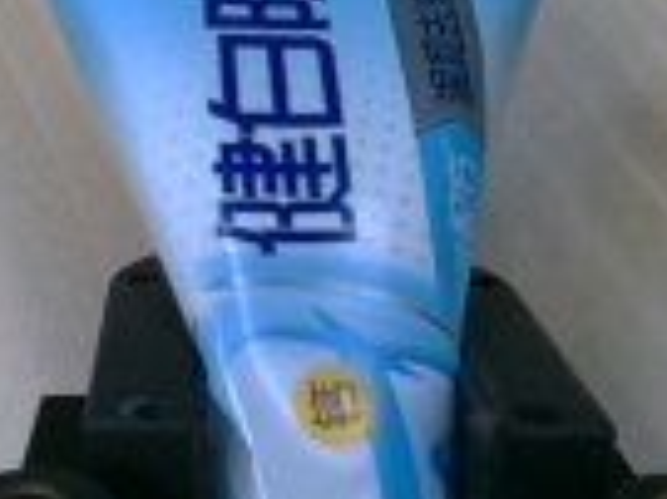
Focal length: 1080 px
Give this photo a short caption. Blue and white tube between black gripper jaws
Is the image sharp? No, the image is rather blurry and low in resolution.
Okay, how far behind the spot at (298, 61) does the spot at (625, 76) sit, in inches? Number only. 2.3
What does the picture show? A blue and white tube with dark blue Chinese characters and a round yellow mark sits between black gripper jaws, above a pale wood-like surface.
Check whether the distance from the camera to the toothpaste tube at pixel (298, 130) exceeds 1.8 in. yep
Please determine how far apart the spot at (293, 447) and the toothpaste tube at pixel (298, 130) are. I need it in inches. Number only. 1.0
